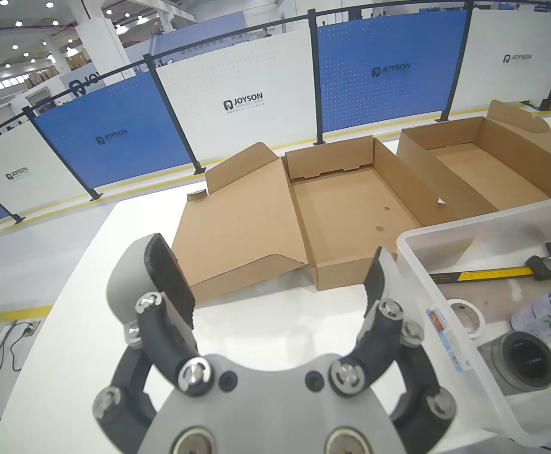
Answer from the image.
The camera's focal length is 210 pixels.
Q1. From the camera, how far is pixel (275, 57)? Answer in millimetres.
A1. ~1815 mm

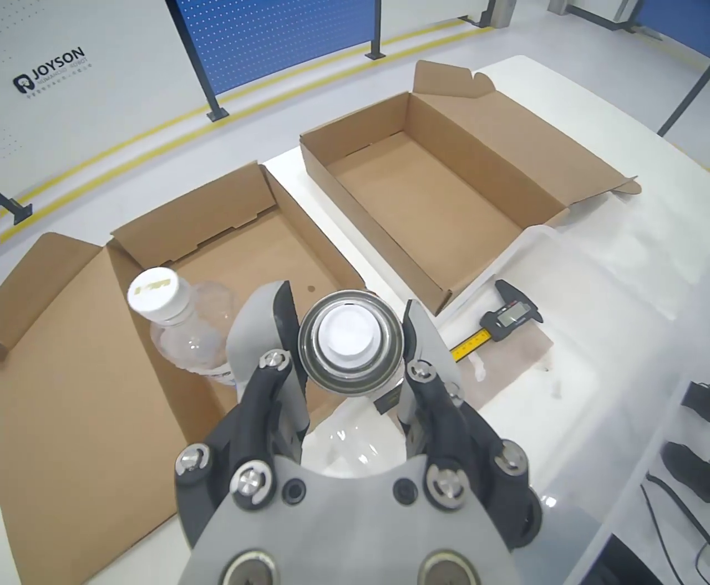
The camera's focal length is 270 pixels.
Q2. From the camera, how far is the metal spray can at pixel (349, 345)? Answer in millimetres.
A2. ~106 mm

